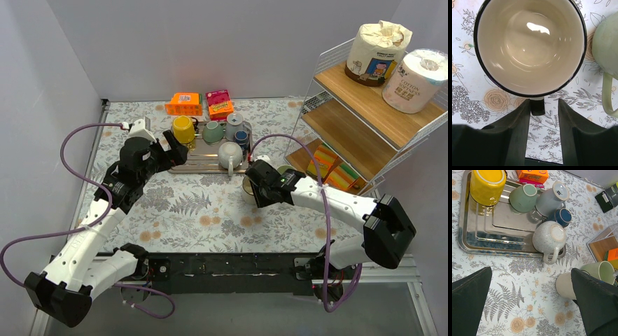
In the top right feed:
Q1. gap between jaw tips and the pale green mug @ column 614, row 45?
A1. The gap is 9.0 centimetres.

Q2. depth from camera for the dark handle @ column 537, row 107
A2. Roughly 14.8 centimetres from the viewpoint.

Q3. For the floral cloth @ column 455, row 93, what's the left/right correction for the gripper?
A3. Something like 13.8 centimetres to the left.

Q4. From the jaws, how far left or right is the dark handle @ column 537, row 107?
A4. 0.7 centimetres to the left.

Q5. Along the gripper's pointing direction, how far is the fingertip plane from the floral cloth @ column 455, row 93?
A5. I'd say 4.1 centimetres.

